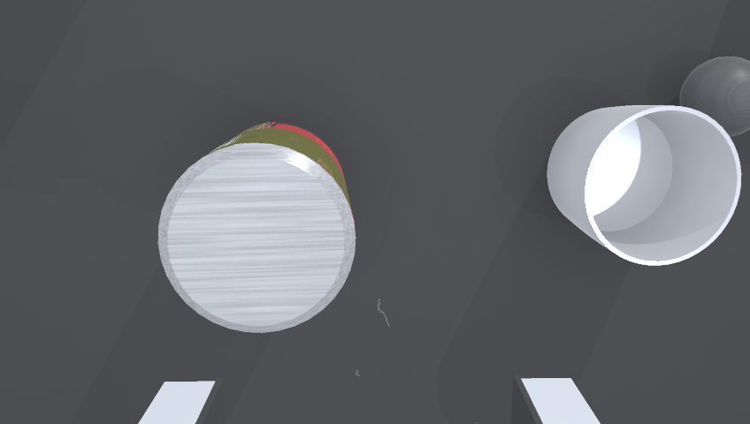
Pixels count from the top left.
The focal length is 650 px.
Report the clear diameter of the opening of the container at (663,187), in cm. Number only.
6.8

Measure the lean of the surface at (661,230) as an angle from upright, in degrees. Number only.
3

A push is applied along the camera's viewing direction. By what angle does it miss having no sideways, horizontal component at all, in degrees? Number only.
12

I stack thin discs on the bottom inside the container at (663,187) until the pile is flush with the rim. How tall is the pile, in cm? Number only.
5.1

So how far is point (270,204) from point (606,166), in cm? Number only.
20.0

